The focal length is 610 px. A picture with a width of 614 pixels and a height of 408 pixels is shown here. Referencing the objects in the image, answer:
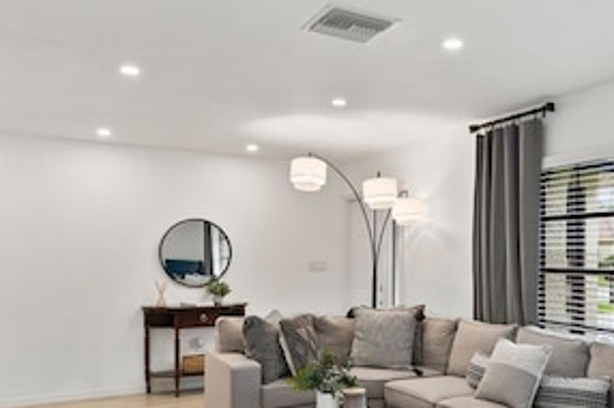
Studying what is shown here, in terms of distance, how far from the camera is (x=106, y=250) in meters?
6.54

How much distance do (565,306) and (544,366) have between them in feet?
3.01

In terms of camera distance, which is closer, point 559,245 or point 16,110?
point 559,245

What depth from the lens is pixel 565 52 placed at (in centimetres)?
337

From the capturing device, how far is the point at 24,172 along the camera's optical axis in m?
6.30

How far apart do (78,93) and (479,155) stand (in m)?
2.99

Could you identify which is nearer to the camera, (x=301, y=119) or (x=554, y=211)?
(x=554, y=211)

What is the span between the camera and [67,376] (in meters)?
6.23

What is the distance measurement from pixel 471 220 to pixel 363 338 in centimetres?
137

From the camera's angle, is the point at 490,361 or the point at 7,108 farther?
the point at 7,108

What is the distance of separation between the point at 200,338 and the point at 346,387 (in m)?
3.67

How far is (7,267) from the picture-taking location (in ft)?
20.2

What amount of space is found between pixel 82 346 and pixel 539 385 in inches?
180

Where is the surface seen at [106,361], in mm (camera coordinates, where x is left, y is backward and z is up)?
(1920, -6377, -1588)

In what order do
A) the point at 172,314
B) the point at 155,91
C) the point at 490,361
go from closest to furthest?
the point at 490,361 < the point at 155,91 < the point at 172,314

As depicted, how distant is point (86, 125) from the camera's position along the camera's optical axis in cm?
583

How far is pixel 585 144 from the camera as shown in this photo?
4.03 meters

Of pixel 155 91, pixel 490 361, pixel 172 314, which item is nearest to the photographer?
pixel 490 361

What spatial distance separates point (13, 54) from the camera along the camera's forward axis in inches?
155

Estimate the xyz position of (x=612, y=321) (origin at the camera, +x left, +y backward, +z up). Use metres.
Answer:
(-2.06, -3.78, -0.78)

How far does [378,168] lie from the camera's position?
6635 mm

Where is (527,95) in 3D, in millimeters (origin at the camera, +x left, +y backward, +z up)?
(-1579, -4242, 770)

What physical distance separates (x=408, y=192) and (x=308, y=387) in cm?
313
